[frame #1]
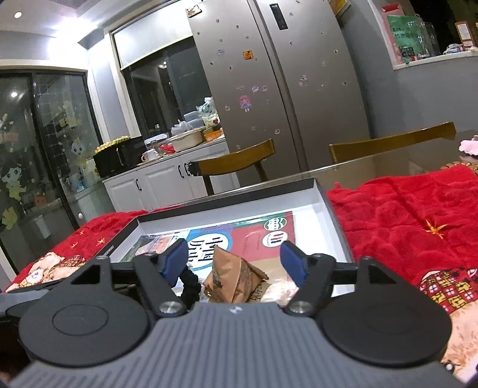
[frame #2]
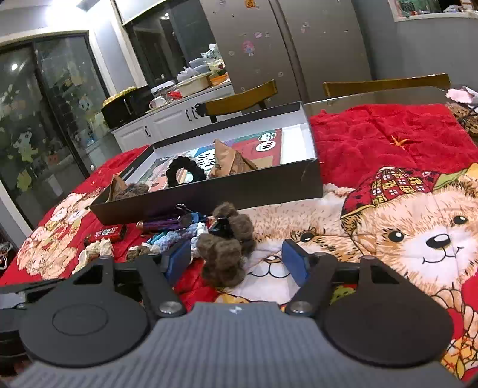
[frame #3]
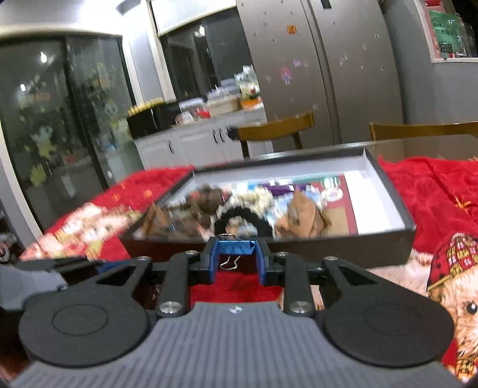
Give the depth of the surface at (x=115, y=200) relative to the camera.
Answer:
Its depth is about 1.7 feet.
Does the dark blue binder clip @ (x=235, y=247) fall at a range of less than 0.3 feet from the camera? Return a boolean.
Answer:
False
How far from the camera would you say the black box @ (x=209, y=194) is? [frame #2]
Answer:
Maybe 0.7 feet.
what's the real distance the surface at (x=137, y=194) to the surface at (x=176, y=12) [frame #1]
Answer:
About 6.4 feet apart.
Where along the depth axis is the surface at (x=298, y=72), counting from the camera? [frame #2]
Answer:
4.0 feet from the camera.
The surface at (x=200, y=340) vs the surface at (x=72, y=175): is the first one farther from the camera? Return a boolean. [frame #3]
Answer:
False
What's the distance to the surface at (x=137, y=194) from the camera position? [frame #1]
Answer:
Maybe 6.5 feet.
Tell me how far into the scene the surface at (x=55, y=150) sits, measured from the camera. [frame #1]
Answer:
Somewhere near 5.1 feet.
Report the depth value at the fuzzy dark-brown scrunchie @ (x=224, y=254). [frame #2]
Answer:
That's 0.4 feet.
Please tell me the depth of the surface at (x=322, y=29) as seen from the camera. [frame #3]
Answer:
I'd say 3.3 feet.
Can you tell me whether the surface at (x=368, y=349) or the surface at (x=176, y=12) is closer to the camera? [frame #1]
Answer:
The surface at (x=368, y=349) is nearer.
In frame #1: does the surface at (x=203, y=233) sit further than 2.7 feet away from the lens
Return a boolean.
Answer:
False
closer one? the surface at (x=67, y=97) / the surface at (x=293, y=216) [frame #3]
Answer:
That would be the surface at (x=293, y=216).
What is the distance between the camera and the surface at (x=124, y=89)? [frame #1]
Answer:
6.9 feet.
